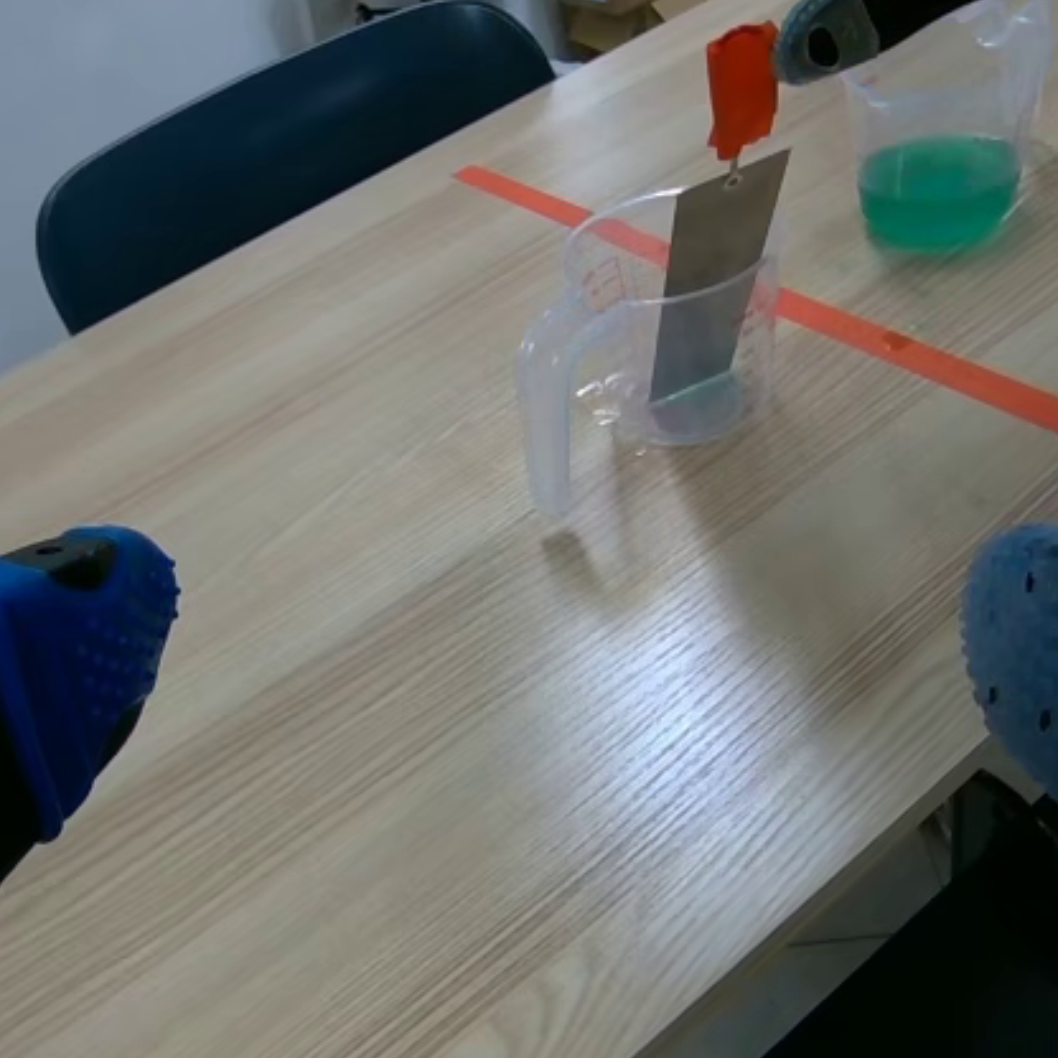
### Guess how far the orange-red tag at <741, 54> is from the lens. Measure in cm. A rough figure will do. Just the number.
32

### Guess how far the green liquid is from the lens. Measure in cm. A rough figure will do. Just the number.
48

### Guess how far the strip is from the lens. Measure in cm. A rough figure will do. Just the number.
41

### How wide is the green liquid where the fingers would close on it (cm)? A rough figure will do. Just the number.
7

